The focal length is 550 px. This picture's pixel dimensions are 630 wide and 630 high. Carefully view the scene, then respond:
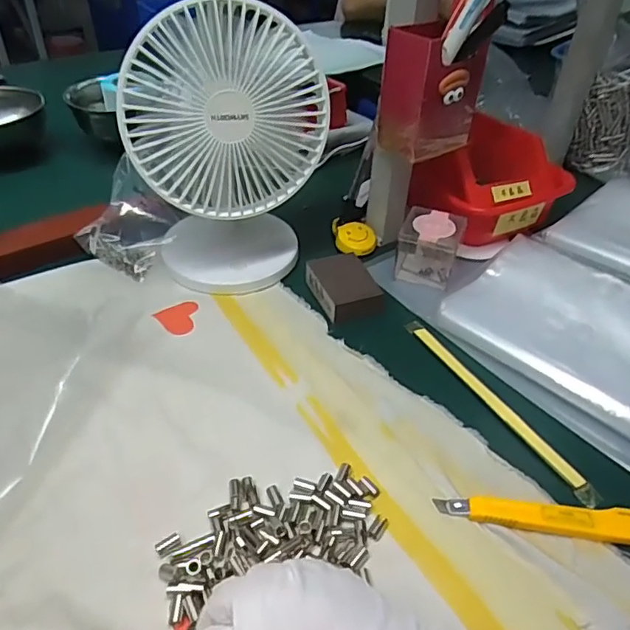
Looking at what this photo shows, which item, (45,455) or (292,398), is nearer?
(45,455)

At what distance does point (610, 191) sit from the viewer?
643 millimetres

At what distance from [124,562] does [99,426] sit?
104 millimetres

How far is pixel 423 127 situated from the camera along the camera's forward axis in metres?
0.456

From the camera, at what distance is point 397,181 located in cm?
55.5

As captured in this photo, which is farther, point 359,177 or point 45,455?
point 359,177

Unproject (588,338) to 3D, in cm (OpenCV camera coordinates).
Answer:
(22.9, 1.9, 46.1)

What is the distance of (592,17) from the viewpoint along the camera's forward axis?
63.7cm

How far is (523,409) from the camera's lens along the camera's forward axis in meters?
0.427

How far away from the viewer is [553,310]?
0.489 m

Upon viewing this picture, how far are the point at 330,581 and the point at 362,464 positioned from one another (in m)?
0.132

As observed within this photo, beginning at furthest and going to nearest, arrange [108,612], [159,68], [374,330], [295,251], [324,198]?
[324,198] > [295,251] > [374,330] > [159,68] > [108,612]

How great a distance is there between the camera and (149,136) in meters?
0.435

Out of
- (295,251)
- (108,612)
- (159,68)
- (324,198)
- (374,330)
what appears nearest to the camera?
(108,612)

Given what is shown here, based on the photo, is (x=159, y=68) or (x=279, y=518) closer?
(x=279, y=518)

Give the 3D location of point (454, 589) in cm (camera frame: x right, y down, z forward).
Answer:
(8.1, 15.9, 31.9)

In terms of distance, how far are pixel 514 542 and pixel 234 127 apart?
360 millimetres

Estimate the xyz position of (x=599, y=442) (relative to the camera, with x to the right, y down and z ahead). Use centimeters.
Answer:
(20.7, 9.3, 40.2)

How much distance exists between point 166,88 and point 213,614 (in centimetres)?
35.8

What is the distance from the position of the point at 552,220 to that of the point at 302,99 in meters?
0.328

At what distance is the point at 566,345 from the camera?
0.458 meters

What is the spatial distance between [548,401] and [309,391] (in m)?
0.186

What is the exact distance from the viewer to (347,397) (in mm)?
427
